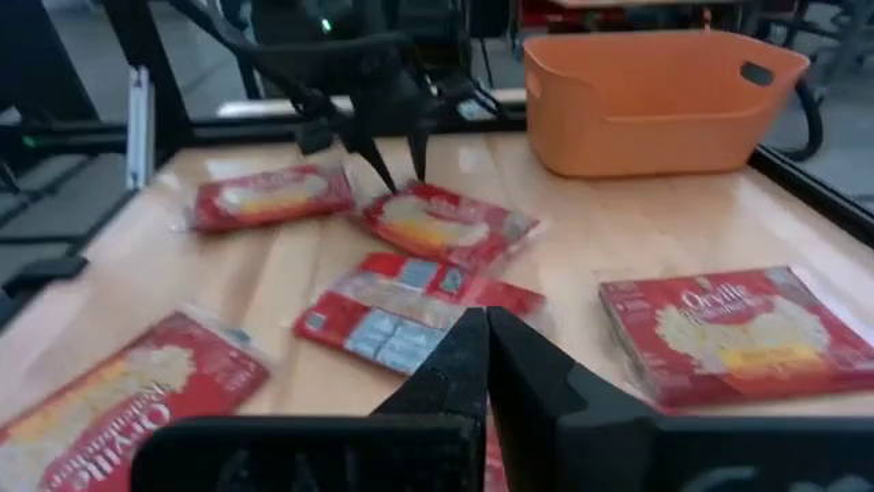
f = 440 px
[request] Along the line the hand is pointing, how far ahead of the fingertips does the red popcorn bag at pixel [271, 197] lie?
[reply] In the gripper's forward direction, the gap from the tips to the red popcorn bag at pixel [271, 197] measures 13.4 in.
[request] Please report the left/right offset of the red popcorn bag at pixel [271, 197] from the gripper.
[reply] The sideways correction needed to align the end effector with the red popcorn bag at pixel [271, 197] is 7.2 in to the left.
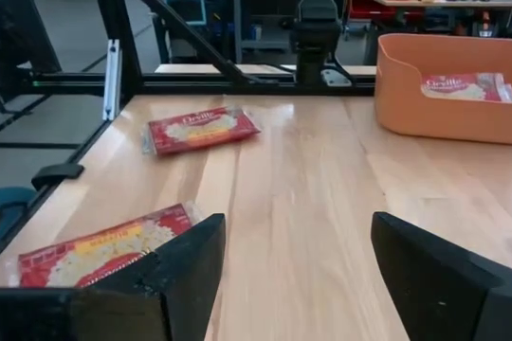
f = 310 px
[request] Along the line the hand is pointing, how far ahead of the fingertips does the red popcorn bag at pixel [189, 132] lie?
[reply] In the gripper's forward direction, the gap from the tips to the red popcorn bag at pixel [189, 132] measures 14.2 in.
[request] Please report the left/right offset of the red popcorn bag at pixel [189, 132] from the gripper.
[reply] The sideways correction needed to align the end effector with the red popcorn bag at pixel [189, 132] is 5.2 in to the left.
